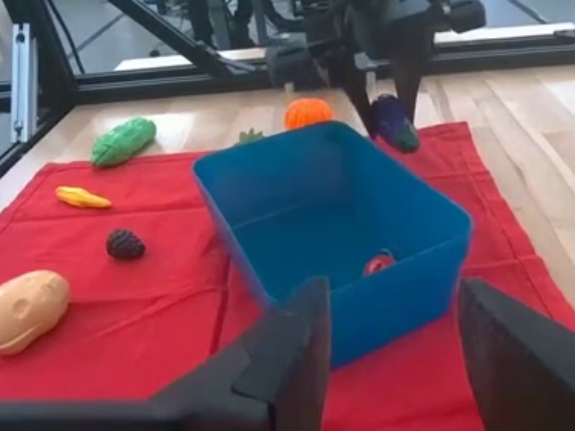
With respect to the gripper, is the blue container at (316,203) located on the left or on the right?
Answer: That's left.
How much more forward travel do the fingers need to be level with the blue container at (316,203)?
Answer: About 32.0 cm, forward only.
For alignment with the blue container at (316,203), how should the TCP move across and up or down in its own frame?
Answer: Go 4.1 cm left and 7.9 cm down.
